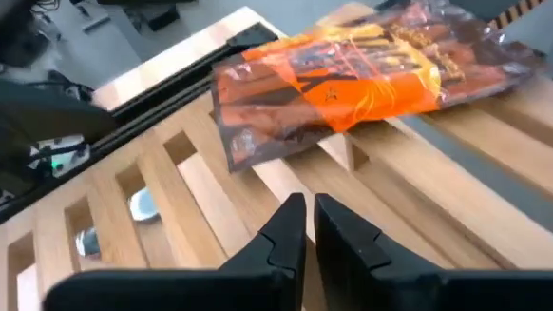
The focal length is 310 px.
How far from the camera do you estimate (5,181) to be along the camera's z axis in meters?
0.361

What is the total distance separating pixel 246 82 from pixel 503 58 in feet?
0.344

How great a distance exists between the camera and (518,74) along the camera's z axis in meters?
0.115

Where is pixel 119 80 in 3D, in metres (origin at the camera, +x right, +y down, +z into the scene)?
(-0.268, -0.128, 0.527)

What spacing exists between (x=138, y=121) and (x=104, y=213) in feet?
1.031

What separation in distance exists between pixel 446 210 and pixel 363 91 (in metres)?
0.051

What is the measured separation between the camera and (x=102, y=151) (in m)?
0.400

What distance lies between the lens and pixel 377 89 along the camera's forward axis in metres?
0.116

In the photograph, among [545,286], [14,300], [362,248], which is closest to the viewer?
[545,286]

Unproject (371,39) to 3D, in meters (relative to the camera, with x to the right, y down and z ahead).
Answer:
(0.044, -0.054, 0.142)

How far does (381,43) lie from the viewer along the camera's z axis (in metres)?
0.139

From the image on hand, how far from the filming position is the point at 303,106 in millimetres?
119

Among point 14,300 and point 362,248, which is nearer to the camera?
point 362,248

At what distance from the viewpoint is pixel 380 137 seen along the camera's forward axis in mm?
122

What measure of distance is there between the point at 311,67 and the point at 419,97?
4.5 centimetres

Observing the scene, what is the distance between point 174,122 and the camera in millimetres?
159

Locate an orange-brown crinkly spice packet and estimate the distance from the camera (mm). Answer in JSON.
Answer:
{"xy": [377, 69], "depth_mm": 124}

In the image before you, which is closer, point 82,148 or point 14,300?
point 14,300
